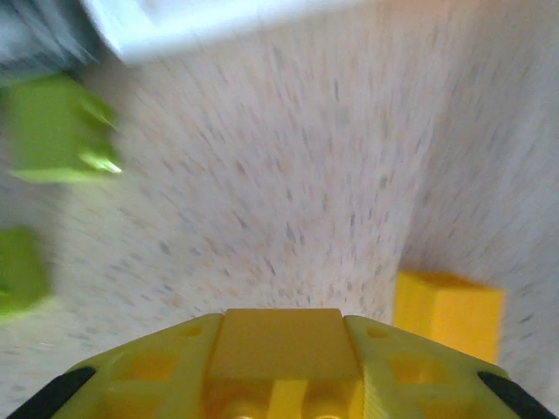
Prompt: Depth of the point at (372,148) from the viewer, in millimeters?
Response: 160 millimeters.

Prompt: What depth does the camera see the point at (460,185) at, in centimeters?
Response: 16.9 centimeters.

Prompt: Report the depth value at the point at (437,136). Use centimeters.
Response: 16.5 centimeters.

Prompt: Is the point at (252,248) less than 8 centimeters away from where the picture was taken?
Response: No.

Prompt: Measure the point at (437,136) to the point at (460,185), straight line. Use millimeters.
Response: 27 millimeters.

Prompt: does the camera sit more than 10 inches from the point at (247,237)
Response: No.

